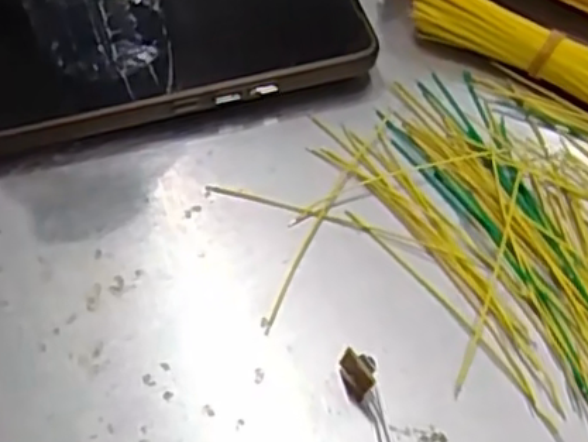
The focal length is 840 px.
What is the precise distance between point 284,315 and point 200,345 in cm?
2.7

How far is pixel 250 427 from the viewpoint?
0.776ft

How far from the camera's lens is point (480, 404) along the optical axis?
9.54 inches

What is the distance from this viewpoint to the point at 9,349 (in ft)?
0.825

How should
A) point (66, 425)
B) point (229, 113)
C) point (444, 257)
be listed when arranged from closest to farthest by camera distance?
point (66, 425) < point (444, 257) < point (229, 113)

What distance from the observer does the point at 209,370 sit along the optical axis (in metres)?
0.246

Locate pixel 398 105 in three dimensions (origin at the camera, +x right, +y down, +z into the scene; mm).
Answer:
(38, -42, 303)

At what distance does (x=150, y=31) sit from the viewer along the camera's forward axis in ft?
1.496

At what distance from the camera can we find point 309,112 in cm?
30.5

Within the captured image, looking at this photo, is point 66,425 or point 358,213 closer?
point 66,425

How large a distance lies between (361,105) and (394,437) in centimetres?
12.5

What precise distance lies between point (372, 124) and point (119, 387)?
0.127 m

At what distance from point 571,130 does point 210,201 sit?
0.130 metres

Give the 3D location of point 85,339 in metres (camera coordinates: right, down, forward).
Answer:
(-0.063, 0.036, 0.253)

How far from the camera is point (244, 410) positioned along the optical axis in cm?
23.9

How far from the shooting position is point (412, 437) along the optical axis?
0.771 ft

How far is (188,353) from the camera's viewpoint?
0.249m

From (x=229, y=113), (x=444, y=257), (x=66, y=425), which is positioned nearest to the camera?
(x=66, y=425)

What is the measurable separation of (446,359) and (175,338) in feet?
0.266

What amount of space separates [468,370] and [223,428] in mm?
74

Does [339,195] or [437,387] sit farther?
[339,195]

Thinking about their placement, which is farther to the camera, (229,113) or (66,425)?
(229,113)

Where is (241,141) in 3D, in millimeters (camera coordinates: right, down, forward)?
(-19, -28, 299)
